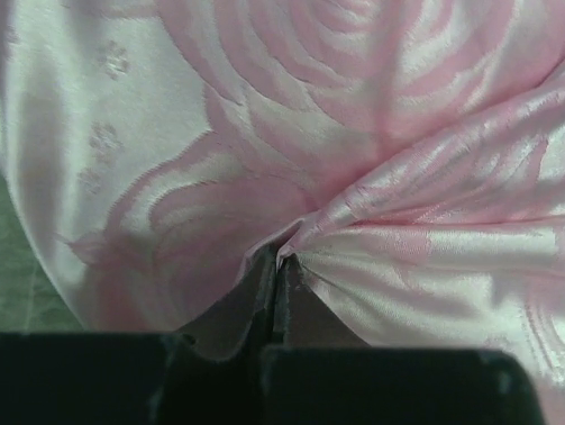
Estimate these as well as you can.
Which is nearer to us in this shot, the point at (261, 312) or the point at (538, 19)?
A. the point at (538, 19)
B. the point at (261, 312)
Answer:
B. the point at (261, 312)
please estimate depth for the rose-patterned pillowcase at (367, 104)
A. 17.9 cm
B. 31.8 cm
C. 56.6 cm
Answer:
A. 17.9 cm
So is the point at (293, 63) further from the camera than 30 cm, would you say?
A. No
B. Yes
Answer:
A. No
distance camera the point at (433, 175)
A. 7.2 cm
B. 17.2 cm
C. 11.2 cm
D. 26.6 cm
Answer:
B. 17.2 cm
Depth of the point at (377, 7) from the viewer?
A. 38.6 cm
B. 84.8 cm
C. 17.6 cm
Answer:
C. 17.6 cm
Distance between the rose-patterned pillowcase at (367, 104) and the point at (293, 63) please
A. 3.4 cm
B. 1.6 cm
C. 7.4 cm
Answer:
A. 3.4 cm
